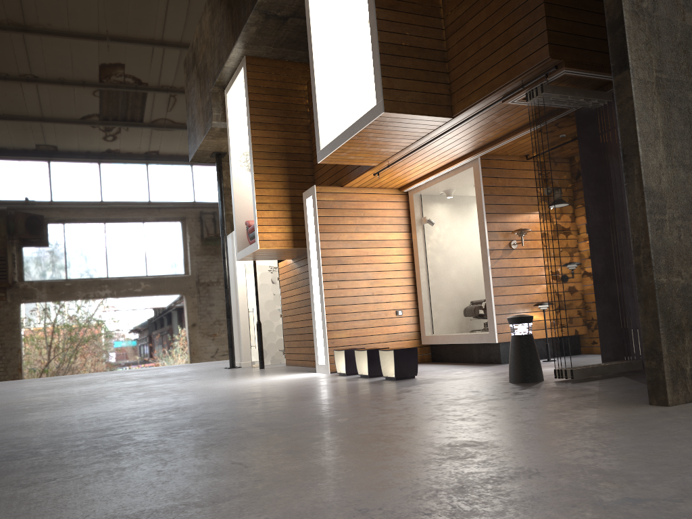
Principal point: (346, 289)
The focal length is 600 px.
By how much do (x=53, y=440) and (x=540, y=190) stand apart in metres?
5.03

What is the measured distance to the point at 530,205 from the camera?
8.99 metres

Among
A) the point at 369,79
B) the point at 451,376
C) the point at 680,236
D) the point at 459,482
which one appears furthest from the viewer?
the point at 369,79

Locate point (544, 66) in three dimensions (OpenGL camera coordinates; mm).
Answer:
(1920, 2157, -5793)

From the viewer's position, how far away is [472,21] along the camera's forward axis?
664 centimetres

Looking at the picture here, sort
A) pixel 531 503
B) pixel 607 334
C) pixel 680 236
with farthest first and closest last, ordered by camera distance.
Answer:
pixel 607 334 > pixel 680 236 > pixel 531 503

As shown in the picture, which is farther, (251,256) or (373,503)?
(251,256)

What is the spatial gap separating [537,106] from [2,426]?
20.7ft

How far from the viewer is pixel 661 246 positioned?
162 inches

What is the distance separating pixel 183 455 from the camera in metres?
3.65

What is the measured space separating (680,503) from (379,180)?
8.16 metres

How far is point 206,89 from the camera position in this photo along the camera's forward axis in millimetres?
12590

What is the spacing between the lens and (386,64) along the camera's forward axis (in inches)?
266

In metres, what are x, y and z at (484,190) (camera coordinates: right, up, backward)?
(2.01, 1.44, -8.67)

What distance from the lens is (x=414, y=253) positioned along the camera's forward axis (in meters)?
10.4

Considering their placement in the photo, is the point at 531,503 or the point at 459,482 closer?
the point at 531,503

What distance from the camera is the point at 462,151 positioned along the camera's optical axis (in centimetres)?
850

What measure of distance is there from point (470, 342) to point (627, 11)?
559 cm

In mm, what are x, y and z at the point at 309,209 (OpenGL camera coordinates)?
(-608, 1339, -10065)

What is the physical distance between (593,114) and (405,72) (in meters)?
2.11

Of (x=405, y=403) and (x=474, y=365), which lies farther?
(x=474, y=365)

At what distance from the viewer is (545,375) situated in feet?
21.9

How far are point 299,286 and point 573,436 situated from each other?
9.11 metres
